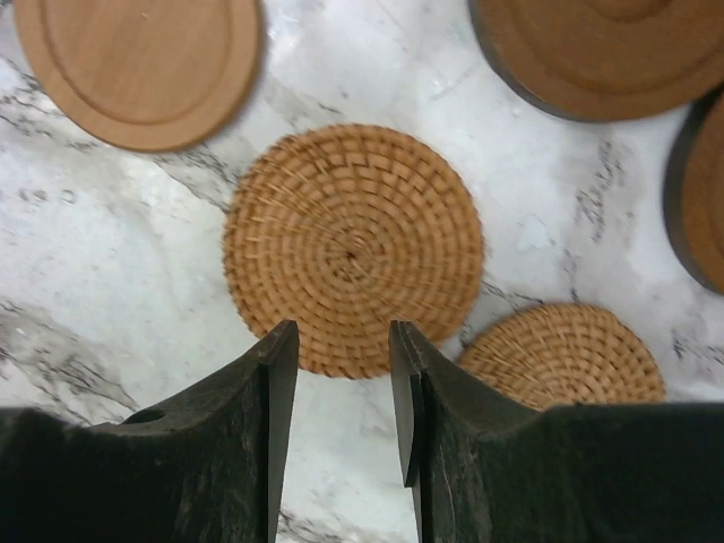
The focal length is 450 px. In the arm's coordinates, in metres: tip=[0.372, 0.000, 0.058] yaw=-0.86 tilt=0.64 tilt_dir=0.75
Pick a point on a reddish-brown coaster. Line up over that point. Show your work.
Reddish-brown coaster: pixel (149, 74)
Where the gripper would land: (349, 295)
Error right in the picture ≈ -0.073 m
Error up in the picture ≈ 0.087 m
Picture right, in the arm's axes = (cos(yaw), sin(yaw)) = (cos(-0.86), sin(-0.86)) = (0.652, -0.758)
Picture up, in the arm's axes = (-sin(yaw), cos(yaw)) = (0.758, 0.652)
Move = error right × picture right + error up × picture up = -0.073 × (0.652, -0.758) + 0.087 × (0.758, 0.652) = (0.018, 0.112) m
Target = tip + move = (0.372, 0.000) + (0.018, 0.112) = (0.390, 0.112) m
Distance to move = √(0.018² + 0.112²) = 0.113 m
Lined up already (within 0.02 m)? 0.113 ≥ 0.02, so no
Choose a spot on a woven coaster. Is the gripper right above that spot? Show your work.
Woven coaster: pixel (353, 225)
Where the gripper would land: (349, 295)
Error right in the picture ≈ 0.003 m
Error up in the picture ≈ 0.029 m
Picture right, in the arm's axes = (cos(yaw), sin(yaw)) = (cos(-0.86), sin(-0.86)) = (0.652, -0.758)
Picture up, in the arm's axes = (-sin(yaw), cos(yaw)) = (0.758, 0.652)
Move = error right × picture right + error up × picture up = 0.003 × (0.652, -0.758) + 0.029 × (0.758, 0.652) = (0.024, 0.017) m
Target = tip + move = (0.372, 0.000) + (0.024, 0.017) = (0.396, 0.017) m
Distance to move = √(0.024² + 0.017²) = 0.029 m
Lined up (within 0.02 m)? 0.029 ≥ 0.02, so no
